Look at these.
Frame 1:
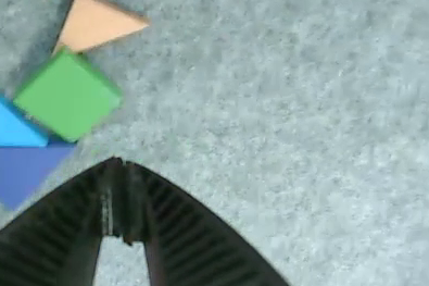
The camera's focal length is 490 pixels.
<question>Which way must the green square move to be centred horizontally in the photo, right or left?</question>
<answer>right</answer>
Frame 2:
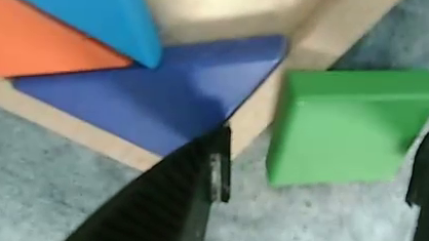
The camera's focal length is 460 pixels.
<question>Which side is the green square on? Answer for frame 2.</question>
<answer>right</answer>
